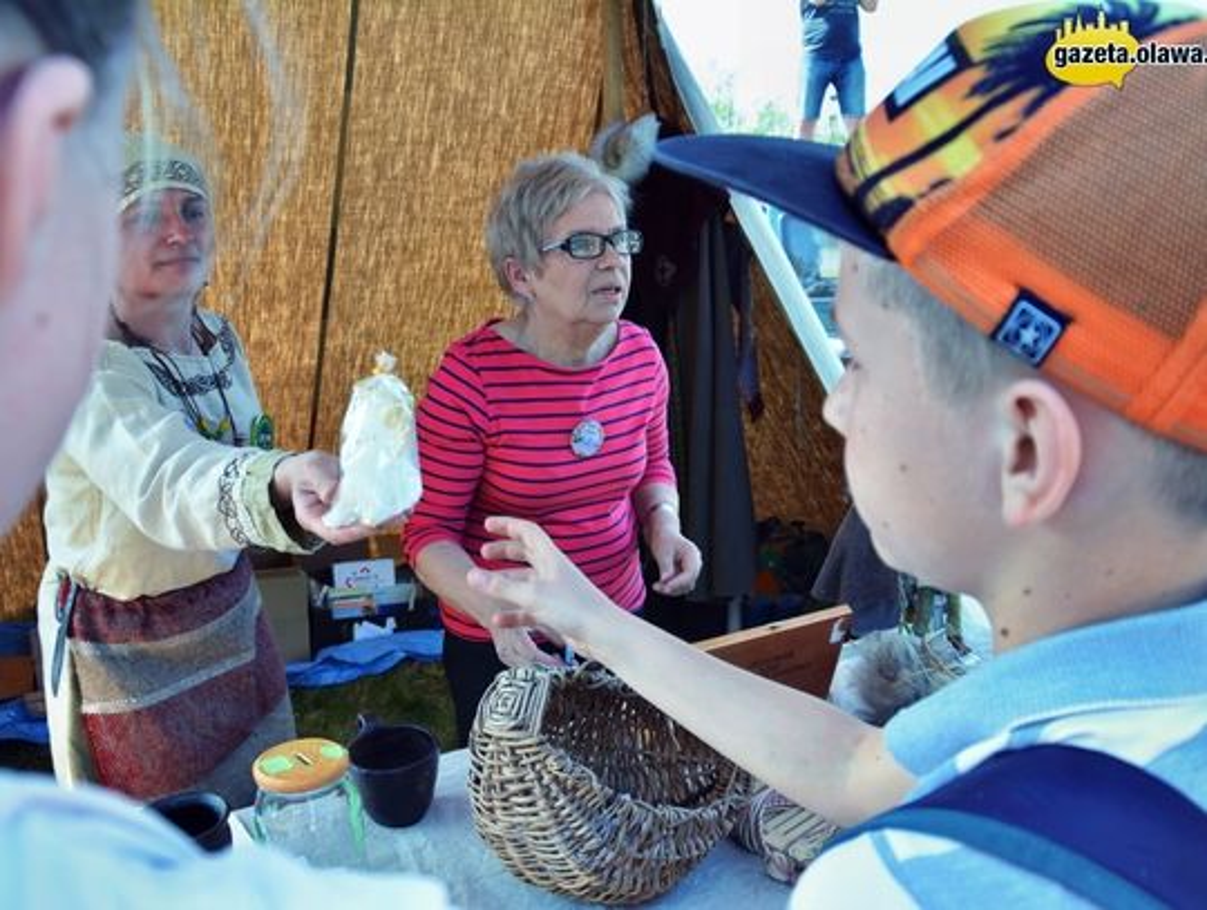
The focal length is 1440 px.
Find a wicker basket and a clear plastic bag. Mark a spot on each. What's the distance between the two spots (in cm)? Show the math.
Wicker basket: pixel (593, 785), depth ≈ 130.4 cm
Clear plastic bag: pixel (376, 450), depth ≈ 141.0 cm
Offset across the image ≈ 37.0 cm
Depth offset = 141.0 - 130.4 = 10.6 cm
Total distance = sqrt(offset across the image^2 + depth offset^2) = sqrt(37.0^2 + 10.6^2) = 38.5 cm
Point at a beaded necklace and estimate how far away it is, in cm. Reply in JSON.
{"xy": [182, 381], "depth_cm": 182.6}
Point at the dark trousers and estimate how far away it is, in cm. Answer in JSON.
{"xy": [468, 678], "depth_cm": 217.0}
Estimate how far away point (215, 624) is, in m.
1.891
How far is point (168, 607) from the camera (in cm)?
184.3
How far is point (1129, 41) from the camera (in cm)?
100.7
